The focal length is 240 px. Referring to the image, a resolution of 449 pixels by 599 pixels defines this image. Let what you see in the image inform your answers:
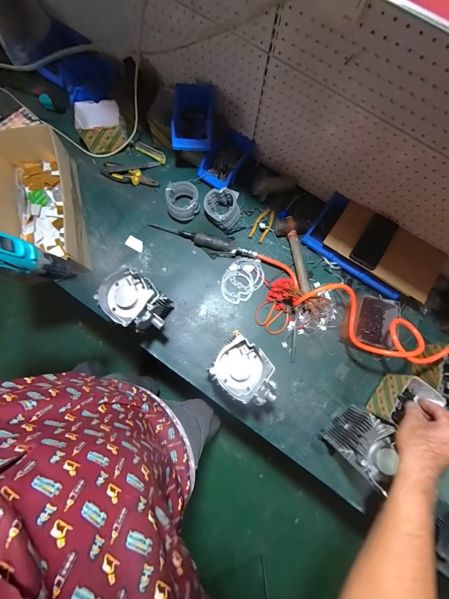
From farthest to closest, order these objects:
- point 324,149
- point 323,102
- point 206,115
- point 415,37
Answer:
point 206,115 → point 324,149 → point 323,102 → point 415,37

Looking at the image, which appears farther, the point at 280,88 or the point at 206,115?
the point at 206,115

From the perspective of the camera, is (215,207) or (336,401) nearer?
(336,401)

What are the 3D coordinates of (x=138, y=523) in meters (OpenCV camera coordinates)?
(-0.071, 0.186, 0.201)

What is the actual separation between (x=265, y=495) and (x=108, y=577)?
146.5 centimetres

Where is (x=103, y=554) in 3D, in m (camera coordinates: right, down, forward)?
(-0.085, 0.179, 0.171)

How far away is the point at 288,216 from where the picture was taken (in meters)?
0.86

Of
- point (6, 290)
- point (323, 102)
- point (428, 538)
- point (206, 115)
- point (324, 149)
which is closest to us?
point (428, 538)

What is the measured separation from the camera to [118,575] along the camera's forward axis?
0.550 ft

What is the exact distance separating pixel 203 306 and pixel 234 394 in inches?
12.16

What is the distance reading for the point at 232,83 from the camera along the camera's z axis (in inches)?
27.06

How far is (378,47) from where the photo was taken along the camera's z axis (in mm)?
461

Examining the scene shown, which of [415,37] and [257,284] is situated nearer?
[415,37]

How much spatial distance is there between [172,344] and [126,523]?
544 mm

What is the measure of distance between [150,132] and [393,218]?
86.6cm

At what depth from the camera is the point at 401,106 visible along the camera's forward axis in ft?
1.67

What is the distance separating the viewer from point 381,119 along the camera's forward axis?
549 mm

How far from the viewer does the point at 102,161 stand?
83.5 centimetres

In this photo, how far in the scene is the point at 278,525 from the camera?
1271 mm

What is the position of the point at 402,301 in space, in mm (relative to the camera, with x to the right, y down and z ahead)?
(575, 8, 785)

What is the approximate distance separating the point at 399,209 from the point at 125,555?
2.978ft

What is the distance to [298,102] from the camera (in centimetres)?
62.6

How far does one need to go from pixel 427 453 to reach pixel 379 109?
67.0 cm
